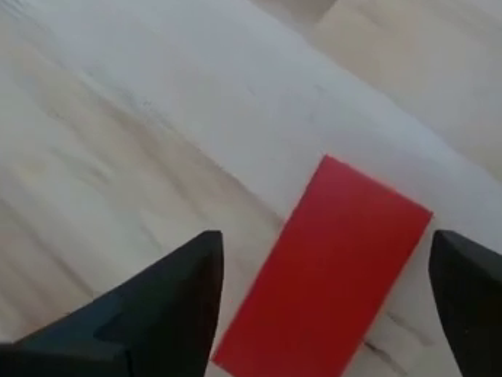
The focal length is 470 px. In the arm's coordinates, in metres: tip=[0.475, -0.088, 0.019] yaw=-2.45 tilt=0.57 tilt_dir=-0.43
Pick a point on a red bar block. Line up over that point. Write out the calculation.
Red bar block: pixel (322, 288)
Spot straight below the gripper: (335, 251)
Gap right in the image ≈ -0.003 m
Gap up in the image ≈ -0.009 m
Image right, in the arm's axes = (cos(yaw), sin(yaw)) = (cos(-2.45), sin(-2.45)) = (-0.770, -0.638)
Image up, in the arm's axes = (-sin(yaw), cos(yaw)) = (0.638, -0.770)
Move = gap right × image right + gap up × image up = -0.003 × (-0.770, -0.638) + (-0.009) × (0.638, -0.770) = (-0.003, 0.009) m
Goal = tip + move = (0.475, -0.088) + (-0.003, 0.009) = (0.472, -0.079) m
Length of the move = √((-0.003)² + 0.009²) = 0.009 m
Already lined up (within 0.02 m)? 0.009 < 0.02, so yes
